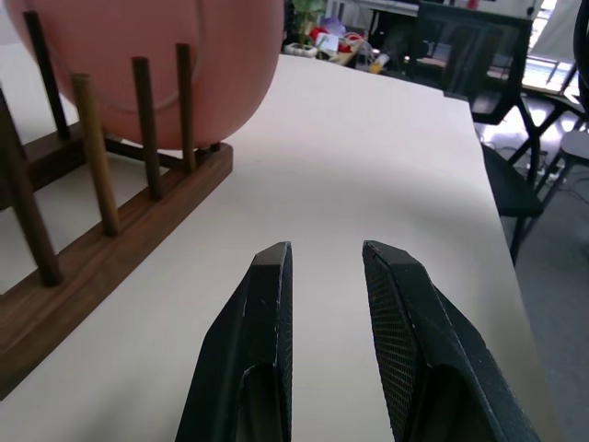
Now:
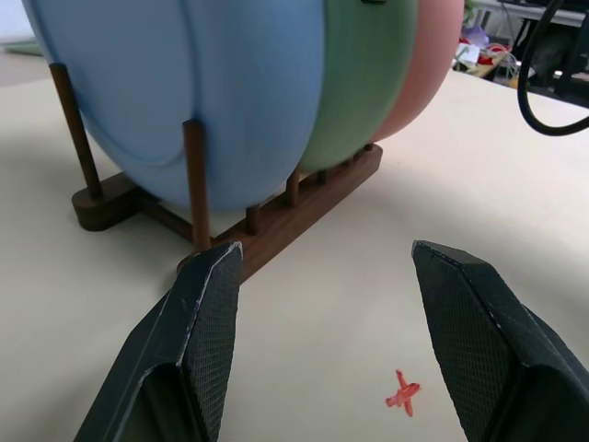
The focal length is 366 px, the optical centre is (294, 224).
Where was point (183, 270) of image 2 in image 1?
on the gripper
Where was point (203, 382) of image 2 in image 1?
on the gripper
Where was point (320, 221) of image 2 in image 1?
[162, 243]
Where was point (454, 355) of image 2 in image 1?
on the gripper
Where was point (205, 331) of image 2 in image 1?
on the gripper
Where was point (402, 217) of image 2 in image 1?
[260, 222]
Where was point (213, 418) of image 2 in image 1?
on the gripper
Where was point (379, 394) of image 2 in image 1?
out of view
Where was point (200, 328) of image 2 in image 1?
on the gripper
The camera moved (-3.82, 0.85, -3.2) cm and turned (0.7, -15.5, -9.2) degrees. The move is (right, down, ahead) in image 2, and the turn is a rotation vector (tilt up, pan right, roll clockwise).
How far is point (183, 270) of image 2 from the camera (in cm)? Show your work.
In image 1: it moves with the camera, so can't triangulate
Depth by eye ≈ 7.9 cm
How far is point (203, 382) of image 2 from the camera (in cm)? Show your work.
In image 1: it moves with the camera, so can't triangulate
Depth by eye ≈ 6.6 cm
